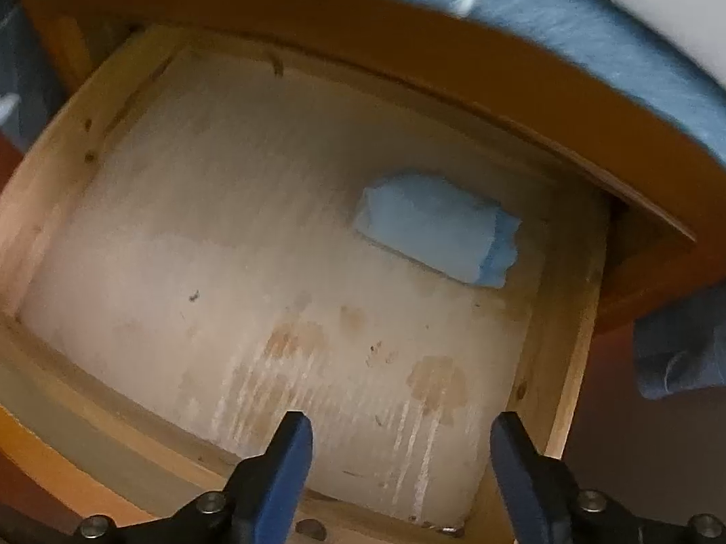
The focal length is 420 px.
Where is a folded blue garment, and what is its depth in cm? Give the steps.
Position in the image: (438, 233)
Opposite edges: (364, 190), (516, 260)
Apparent span = sqrt((516 - 364)^2 + (260 - 190)^2) = 167 px
Physical span: about 9.7 cm
Depth = focal length * physical span / apparent span = 420 * 9.7 / 167 = 24.4 cm
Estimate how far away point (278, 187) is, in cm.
26.1
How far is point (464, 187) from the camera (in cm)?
28.9
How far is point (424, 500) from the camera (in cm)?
22.3
